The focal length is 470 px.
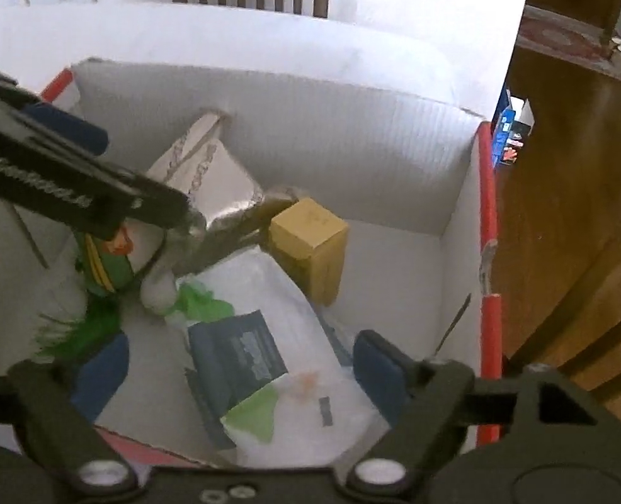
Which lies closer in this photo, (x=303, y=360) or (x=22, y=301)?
(x=303, y=360)

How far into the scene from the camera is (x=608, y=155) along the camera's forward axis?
5.335ft

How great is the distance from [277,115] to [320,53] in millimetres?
244

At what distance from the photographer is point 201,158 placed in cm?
25.5

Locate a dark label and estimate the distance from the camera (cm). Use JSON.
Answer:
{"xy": [247, 353], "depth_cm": 21.1}

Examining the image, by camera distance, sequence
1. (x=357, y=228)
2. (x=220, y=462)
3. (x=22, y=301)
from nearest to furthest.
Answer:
(x=220, y=462) < (x=22, y=301) < (x=357, y=228)

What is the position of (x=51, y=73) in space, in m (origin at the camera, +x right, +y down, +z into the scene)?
(-0.302, -0.213, 0.465)

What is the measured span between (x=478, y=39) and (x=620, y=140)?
1049mm

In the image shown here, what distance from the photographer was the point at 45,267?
29.5 cm

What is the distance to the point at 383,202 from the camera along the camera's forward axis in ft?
1.058

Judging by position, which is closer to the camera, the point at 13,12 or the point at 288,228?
the point at 288,228

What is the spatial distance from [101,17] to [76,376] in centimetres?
62.8

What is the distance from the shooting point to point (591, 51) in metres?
2.138

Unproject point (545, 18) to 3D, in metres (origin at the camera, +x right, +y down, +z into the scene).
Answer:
(1.446, -1.340, 2.284)

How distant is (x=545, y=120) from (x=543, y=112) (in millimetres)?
59

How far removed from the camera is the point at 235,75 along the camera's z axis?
269 millimetres

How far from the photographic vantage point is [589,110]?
1804mm

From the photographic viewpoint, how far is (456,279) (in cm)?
25.8
